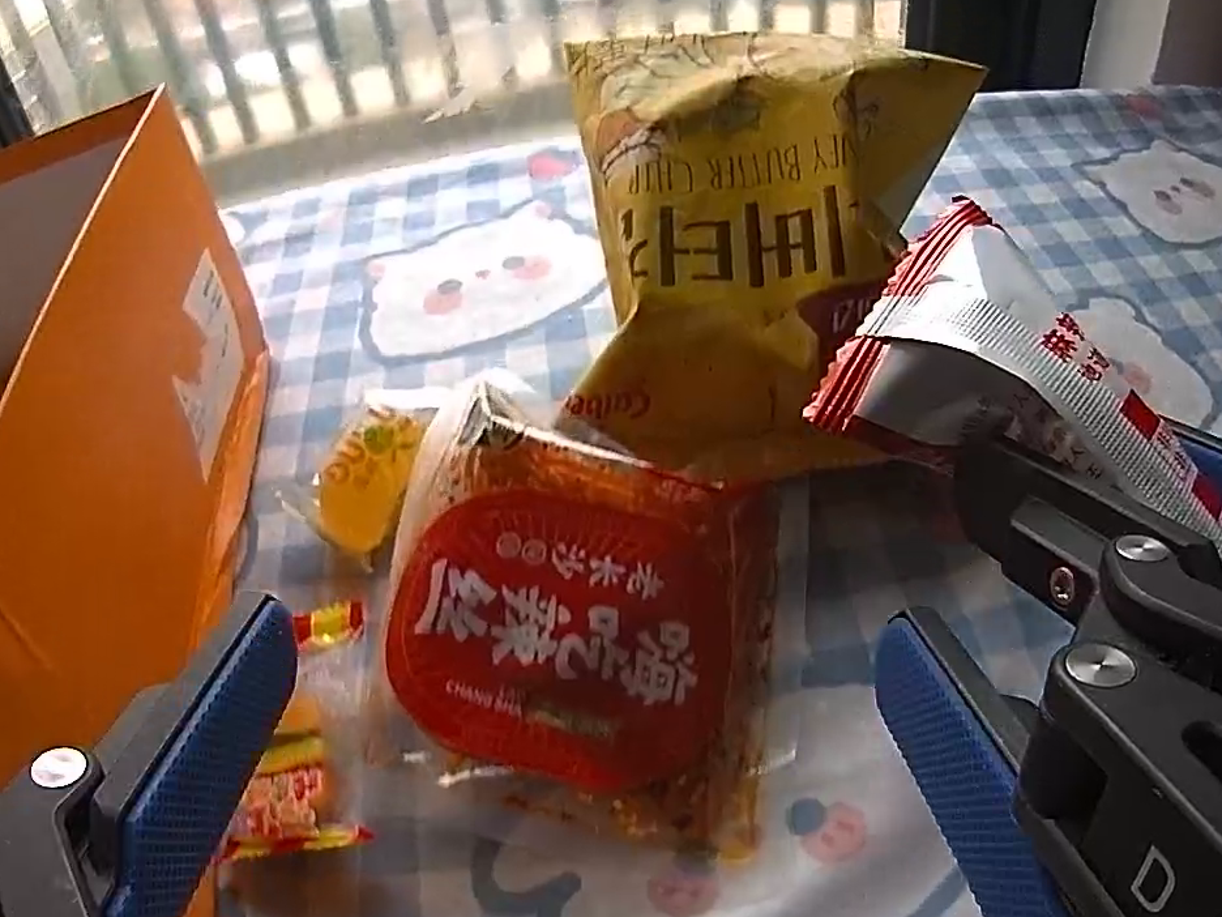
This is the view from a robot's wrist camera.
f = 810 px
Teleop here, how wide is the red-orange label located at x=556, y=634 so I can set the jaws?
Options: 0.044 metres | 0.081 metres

0.081 metres

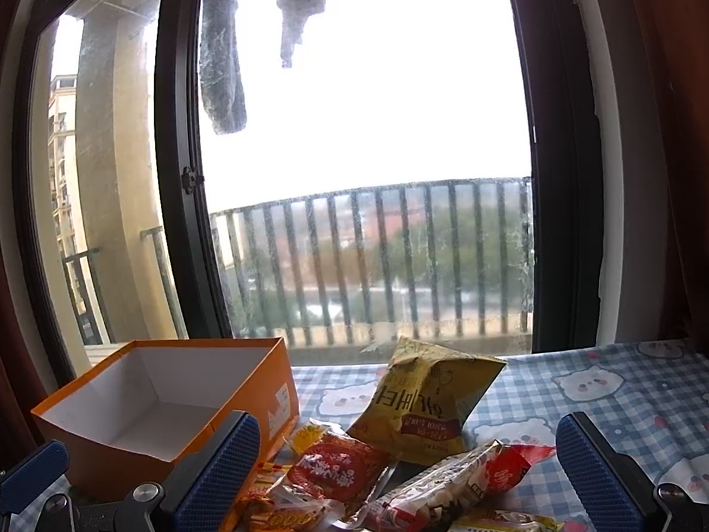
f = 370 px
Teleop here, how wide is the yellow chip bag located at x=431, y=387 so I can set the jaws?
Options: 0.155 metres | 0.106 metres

0.106 metres

